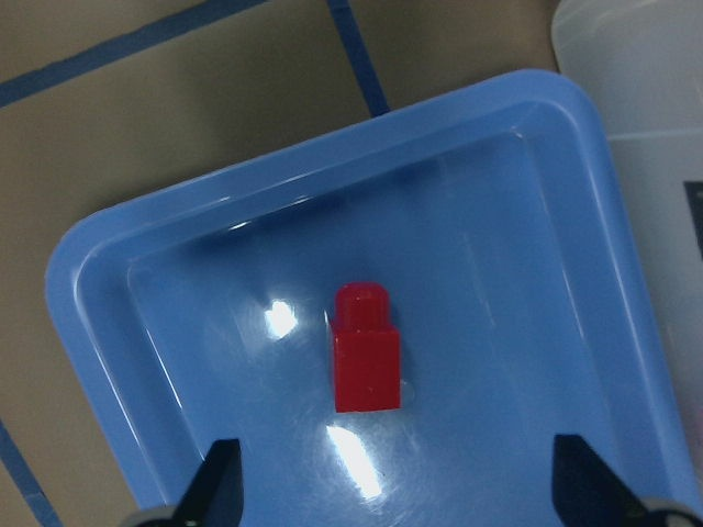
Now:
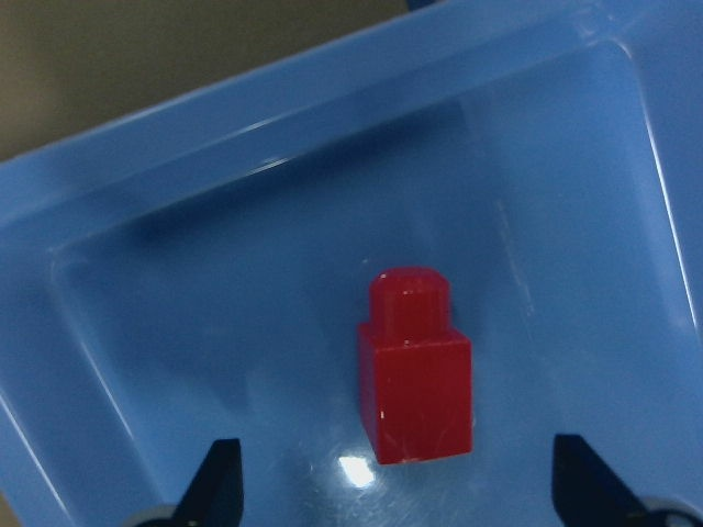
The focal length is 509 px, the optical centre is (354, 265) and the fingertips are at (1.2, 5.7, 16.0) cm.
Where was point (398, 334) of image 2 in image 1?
[352, 326]
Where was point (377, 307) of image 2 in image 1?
[339, 308]
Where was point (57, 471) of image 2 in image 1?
[130, 412]
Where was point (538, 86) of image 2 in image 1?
[460, 161]
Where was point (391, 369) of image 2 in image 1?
[346, 350]
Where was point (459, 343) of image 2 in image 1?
[393, 333]
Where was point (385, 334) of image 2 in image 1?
[344, 326]
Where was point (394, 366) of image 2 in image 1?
[348, 348]
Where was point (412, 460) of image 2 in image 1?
[358, 411]
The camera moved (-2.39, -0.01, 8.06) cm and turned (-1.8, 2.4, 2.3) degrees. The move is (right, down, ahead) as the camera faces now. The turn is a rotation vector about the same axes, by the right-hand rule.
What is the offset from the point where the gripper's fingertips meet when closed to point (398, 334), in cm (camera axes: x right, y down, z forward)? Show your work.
Same point in image 1: (352, 326)
Lens distortion: small
Corrected for the turn = (352, 326) rotated by (1.8, -2.4, -2.3) degrees = (333, 310)
Disparity in x = 333 - 398 = -65 px
Pixels from centre = 333 - 354 = -21 px
Depth = (focal length * move right - pixels from centre * move ahead) / disparity = (509 * (-2.39) - (-21) * 8.06) / (-65) = (-1216.51 - (-169.26)) / (-65) = -1047.25 / (-65) = 16.1 cm
Right of the camera = (x - centre x) * depth / focal length = (398 - 354) * 16.1 / 509 = 1.4 cm
Down from the camera = (y - centre y) * depth / focal length = (334 - 265) * 16.1 / 509 = 2.2 cm
Offset = (right, down, depth) - fingertips = (1.4, 2.2, 16.1) - (1.2, 5.7, 16.0) = (0.2, -3.5, 0.1) cm
If I closed now, would that point be between the fingertips? no
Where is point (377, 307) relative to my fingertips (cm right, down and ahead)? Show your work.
Same point in image 1: (339, 308)
Lens distortion: small
Corrected for the turn = (339, 308) rotated by (1.8, -2.4, -2.3) degrees = (319, 293)
Disparity in x = 319 - 377 = -58 px
Pixels from centre = 319 - 354 = -35 px
Depth = (focal length * move right - pixels from centre * move ahead) / disparity = (509 * (-2.39) - (-35) * 8.06) / (-58) = (-1216.51 - (-282.1)) / (-58) = -934.41 / (-58) = 16.1 cm
Right of the camera = (x - centre x) * depth / focal length = (377 - 354) * 16.1 / 509 = 0.7 cm
Down from the camera = (y - centre y) * depth / focal length = (307 - 265) * 16.1 / 509 = 1.3 cm
Offset = (right, down, depth) - fingertips = (0.7, 1.3, 16.1) - (1.2, 5.7, 16.0) = (-0.5, -4.4, 0.1) cm
If I closed now, would that point be between the fingertips? no
